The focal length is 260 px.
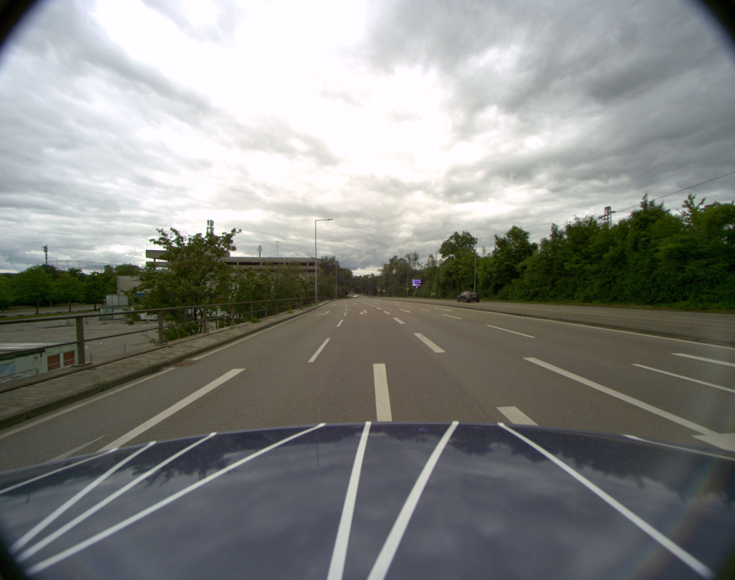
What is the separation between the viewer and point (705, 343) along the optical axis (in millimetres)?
6563

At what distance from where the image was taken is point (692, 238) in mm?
15355

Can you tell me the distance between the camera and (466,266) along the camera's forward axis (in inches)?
1675

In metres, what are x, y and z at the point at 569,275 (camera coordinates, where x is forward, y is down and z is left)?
(24.08, -1.58, -18.68)

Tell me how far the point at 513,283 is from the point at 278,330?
105 feet

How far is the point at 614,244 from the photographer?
2011 cm

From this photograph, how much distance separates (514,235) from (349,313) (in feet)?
83.7

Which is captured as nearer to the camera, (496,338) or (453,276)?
(496,338)

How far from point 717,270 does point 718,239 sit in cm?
163

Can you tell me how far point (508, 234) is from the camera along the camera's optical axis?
34.2 meters

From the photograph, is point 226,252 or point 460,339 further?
point 226,252

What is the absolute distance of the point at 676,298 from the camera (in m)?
15.6

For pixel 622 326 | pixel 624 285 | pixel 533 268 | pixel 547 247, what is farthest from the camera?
pixel 533 268

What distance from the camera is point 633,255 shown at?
17588 millimetres

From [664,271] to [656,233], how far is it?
3.88 metres

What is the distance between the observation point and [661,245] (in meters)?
16.2

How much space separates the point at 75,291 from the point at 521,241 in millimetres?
111455

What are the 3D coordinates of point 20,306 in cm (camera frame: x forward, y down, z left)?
(7996, 433, 10800)

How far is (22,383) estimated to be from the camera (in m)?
15.9

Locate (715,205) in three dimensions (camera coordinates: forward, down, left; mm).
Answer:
(16941, -5733, -22753)

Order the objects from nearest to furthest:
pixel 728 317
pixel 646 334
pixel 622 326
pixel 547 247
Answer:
1. pixel 646 334
2. pixel 622 326
3. pixel 728 317
4. pixel 547 247

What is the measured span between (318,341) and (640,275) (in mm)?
21350

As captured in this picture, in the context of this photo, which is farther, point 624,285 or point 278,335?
point 624,285
